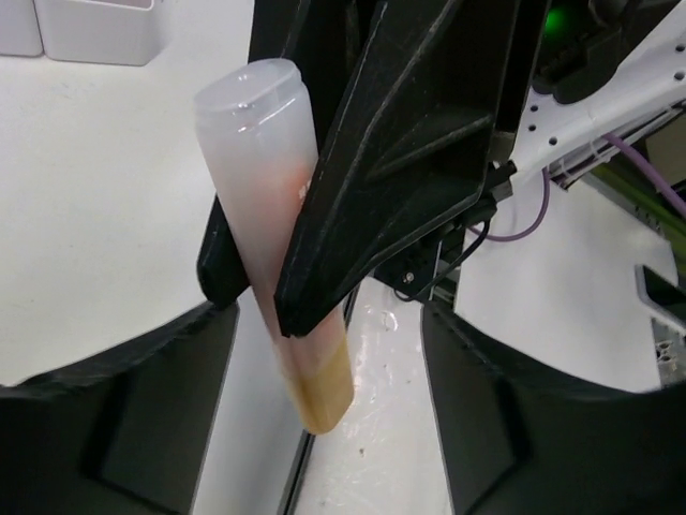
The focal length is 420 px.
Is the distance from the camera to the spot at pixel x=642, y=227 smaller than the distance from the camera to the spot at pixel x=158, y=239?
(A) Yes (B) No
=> B
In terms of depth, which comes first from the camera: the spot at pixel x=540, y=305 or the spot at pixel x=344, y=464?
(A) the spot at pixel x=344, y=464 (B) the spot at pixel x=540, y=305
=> A
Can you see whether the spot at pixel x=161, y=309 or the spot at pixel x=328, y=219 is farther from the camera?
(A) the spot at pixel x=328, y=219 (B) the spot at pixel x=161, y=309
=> B
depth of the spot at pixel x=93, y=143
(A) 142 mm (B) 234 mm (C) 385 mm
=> C
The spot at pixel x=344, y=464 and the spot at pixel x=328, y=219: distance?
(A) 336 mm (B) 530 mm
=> A
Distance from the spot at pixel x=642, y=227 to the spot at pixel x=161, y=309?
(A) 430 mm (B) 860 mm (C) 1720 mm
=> B
